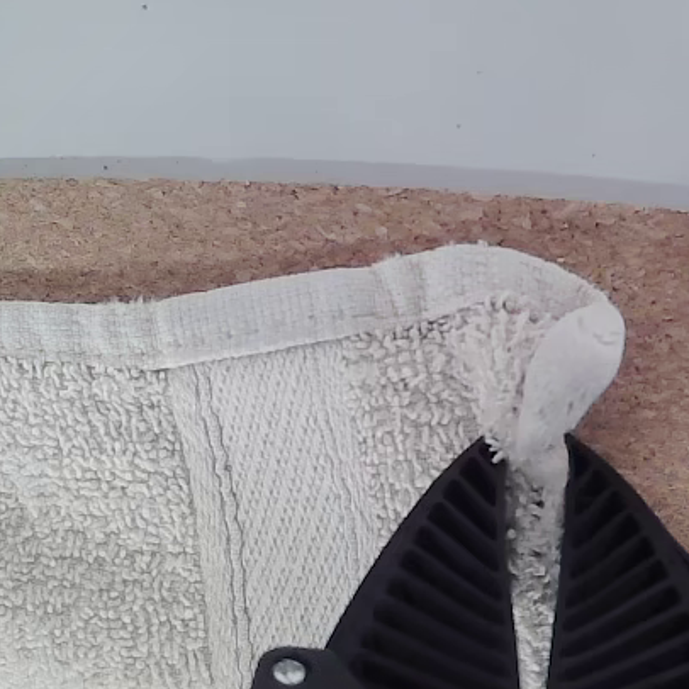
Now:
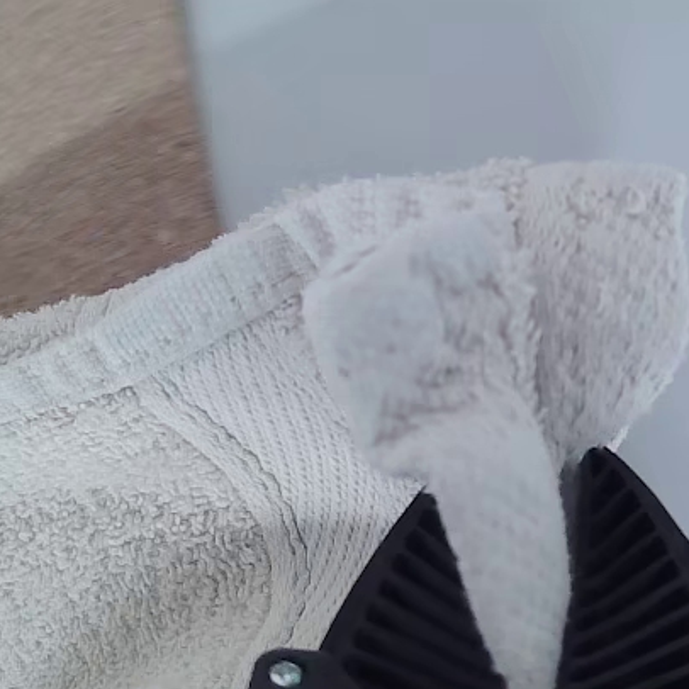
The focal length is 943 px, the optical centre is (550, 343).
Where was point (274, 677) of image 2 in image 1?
on the gripper
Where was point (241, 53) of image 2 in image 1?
out of view
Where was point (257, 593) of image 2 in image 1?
out of view
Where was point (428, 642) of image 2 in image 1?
on the gripper
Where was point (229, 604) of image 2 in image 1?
out of view
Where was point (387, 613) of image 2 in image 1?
on the gripper
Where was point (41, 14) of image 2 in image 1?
out of view
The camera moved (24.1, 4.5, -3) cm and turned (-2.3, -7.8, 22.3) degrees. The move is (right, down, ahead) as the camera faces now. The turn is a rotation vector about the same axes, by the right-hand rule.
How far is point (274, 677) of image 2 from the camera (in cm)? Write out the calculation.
Same point in image 1: it moves with the camera, so can't triangulate
Depth by eye ~ 8.9 cm
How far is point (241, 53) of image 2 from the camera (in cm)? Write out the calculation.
Same point in image 1: out of view, so can't triangulate
Depth by eye ~ 14.0 cm
